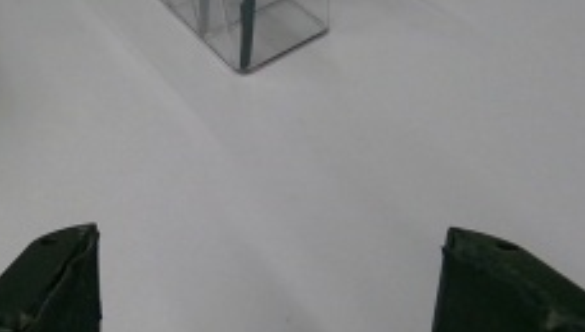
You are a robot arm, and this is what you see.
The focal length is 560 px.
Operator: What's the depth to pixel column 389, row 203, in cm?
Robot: around 23.4 cm
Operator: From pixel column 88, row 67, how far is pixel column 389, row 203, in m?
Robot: around 0.192 m
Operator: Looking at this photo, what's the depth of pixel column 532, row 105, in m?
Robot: around 0.263 m
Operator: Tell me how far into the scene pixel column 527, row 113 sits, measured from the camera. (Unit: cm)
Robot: around 26.0 cm
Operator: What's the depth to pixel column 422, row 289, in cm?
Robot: around 20.7 cm
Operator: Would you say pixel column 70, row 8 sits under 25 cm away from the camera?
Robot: no
